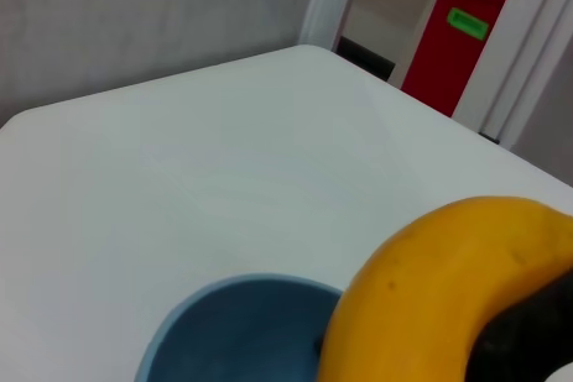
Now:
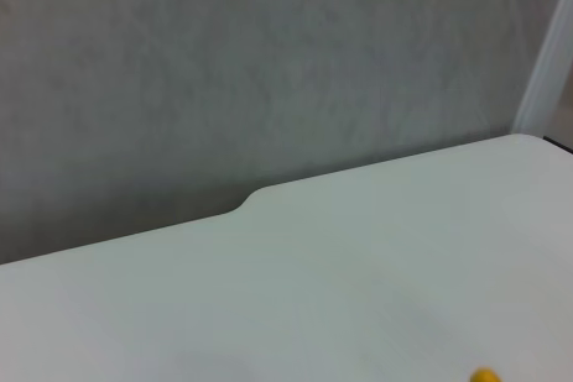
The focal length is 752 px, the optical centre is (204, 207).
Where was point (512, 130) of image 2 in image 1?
[300, 40]
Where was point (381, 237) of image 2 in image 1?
[154, 162]
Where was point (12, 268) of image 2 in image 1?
out of view
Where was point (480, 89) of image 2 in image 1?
out of view
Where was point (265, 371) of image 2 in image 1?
[7, 321]
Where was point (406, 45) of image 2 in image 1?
out of view
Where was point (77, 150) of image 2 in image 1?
out of view
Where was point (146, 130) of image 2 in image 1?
out of view
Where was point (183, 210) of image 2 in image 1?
out of view
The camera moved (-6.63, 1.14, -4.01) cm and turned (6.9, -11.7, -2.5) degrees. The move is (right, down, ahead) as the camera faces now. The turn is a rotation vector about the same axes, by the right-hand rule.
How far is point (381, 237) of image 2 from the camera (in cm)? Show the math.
Same point in image 1: (154, 162)
Lens distortion: small
Corrected for the turn = (154, 162) rotated by (-6.9, 11.7, 2.5) degrees = (308, 254)
Shift in x = 308 - 381 = -73 px
Pixels from centre = 308 - 204 = 104 px
Depth = (focal length * move right - pixels from centre * move ahead) / shift = (752 * (-6.63) - 104 * (-4.01)) / (-73) = (-4985.76 - (-417.04)) / (-73) = -4568.72 / (-73) = 62.6 cm
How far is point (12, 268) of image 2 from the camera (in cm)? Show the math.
Same point in image 1: out of view, so can't triangulate
Depth ~ 53.8 cm
